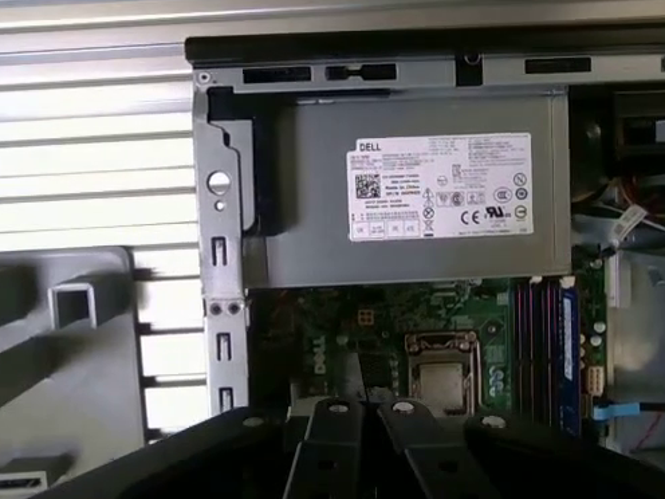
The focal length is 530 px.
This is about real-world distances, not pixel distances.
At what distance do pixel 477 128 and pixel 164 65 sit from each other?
0.790ft

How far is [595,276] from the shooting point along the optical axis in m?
0.38

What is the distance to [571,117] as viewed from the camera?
1.232 ft

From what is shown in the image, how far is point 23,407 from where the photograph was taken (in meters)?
0.38

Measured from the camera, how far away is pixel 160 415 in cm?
38.8

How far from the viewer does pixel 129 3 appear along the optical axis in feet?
1.17

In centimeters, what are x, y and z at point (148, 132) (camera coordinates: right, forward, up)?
(-13.0, 36.7, 8.3)

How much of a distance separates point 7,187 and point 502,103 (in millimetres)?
339

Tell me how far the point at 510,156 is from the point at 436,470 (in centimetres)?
16.1

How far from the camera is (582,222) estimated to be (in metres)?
0.38

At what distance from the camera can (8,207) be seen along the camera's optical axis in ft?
1.22

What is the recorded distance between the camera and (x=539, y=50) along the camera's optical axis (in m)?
0.21

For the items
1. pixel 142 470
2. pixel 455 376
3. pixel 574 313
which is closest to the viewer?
pixel 142 470

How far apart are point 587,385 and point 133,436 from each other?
323 millimetres

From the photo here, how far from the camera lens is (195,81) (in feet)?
0.68

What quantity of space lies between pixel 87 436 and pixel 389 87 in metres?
0.33

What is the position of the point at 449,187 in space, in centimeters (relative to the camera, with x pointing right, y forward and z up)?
(4.9, 22.3, 2.6)

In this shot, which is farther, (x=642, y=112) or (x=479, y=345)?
(x=479, y=345)

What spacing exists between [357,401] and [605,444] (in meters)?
0.35

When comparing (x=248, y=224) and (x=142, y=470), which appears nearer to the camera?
(x=142, y=470)

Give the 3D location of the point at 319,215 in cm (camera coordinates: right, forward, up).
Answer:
(-0.5, 22.2, 1.5)

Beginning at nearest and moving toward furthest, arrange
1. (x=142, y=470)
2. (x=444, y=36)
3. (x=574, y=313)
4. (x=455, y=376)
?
(x=142, y=470)
(x=444, y=36)
(x=574, y=313)
(x=455, y=376)
